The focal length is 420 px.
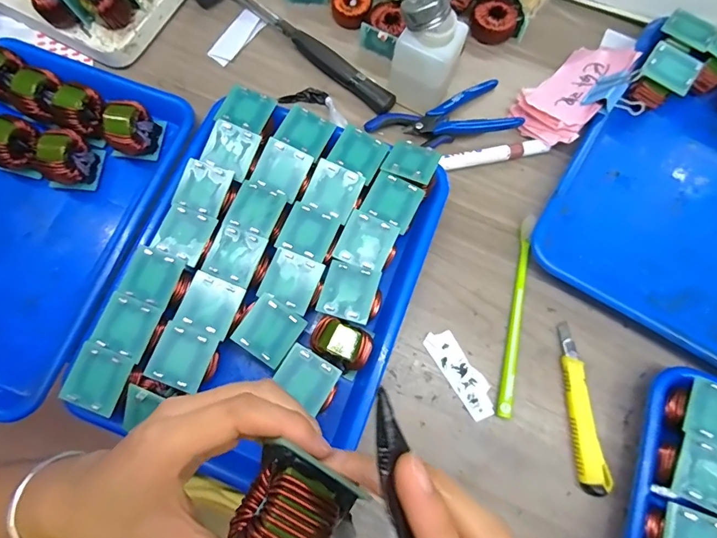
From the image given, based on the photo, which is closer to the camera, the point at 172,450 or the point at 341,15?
the point at 172,450

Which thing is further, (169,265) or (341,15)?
(341,15)

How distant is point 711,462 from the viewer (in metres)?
0.333

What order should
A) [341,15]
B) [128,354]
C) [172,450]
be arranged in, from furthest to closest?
[341,15], [128,354], [172,450]

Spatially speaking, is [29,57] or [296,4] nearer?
[29,57]

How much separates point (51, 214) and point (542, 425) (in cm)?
50.6

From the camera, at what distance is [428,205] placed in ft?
1.323

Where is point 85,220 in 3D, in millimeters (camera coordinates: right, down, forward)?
(-275, -49, 411)

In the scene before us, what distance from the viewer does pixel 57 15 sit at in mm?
425

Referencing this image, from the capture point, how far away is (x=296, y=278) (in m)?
0.356

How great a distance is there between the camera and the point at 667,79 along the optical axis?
1.421 feet

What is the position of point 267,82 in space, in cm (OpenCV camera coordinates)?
(-10.4, -21.1, 47.4)

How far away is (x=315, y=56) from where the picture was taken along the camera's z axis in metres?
0.460

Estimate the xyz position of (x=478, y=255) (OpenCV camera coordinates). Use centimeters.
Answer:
(11.8, -1.3, 42.9)

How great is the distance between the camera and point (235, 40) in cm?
47.7

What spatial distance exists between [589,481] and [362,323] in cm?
22.9

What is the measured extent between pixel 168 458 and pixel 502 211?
1.237 ft

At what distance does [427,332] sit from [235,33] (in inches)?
15.62

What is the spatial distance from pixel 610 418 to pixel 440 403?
0.152 m

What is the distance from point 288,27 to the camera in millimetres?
467

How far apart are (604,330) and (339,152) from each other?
29.8cm

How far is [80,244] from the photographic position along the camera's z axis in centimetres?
40.4

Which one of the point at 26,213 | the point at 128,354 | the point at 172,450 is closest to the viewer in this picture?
the point at 172,450
